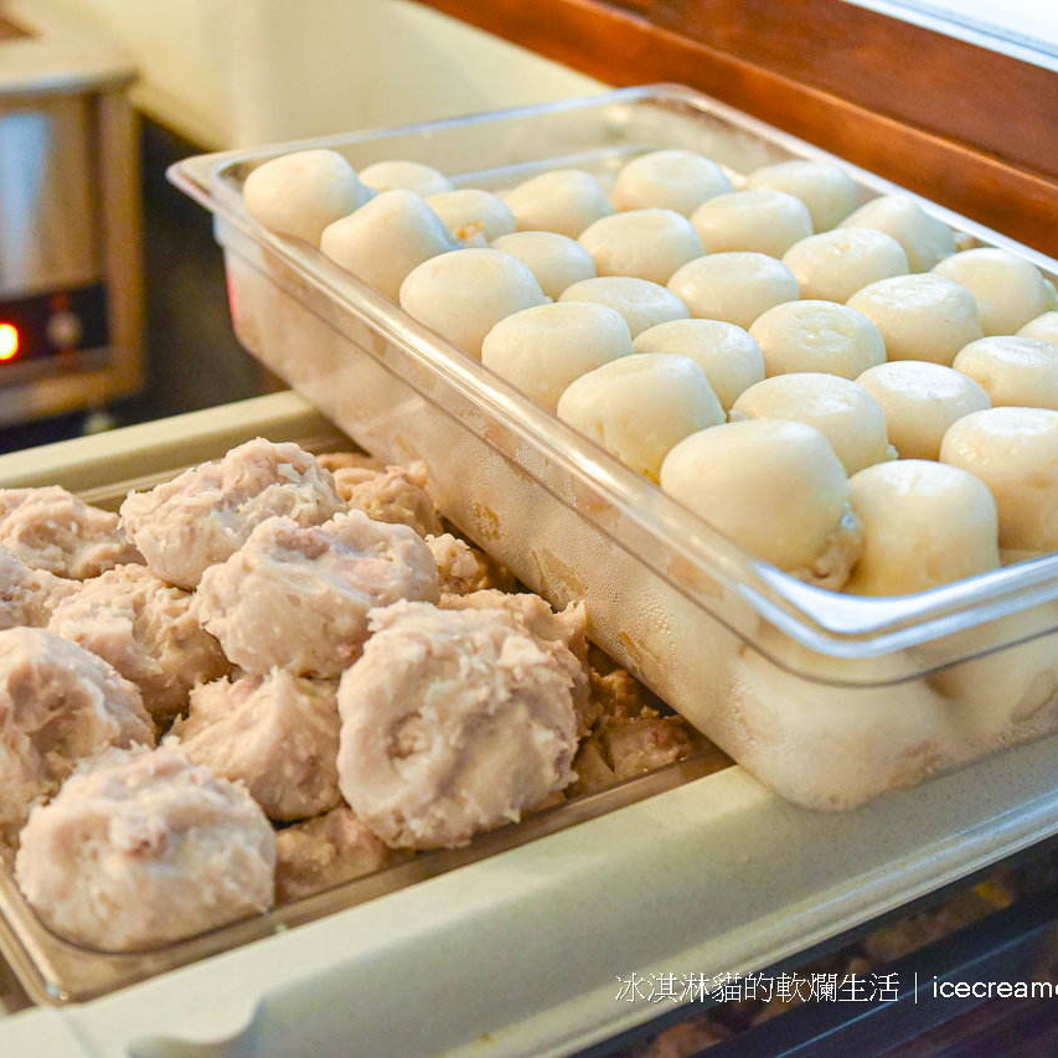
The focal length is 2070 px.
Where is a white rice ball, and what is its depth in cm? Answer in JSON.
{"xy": [825, 413], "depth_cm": 84.0}
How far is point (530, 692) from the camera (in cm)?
78.6
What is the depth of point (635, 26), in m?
1.31
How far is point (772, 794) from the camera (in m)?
0.80
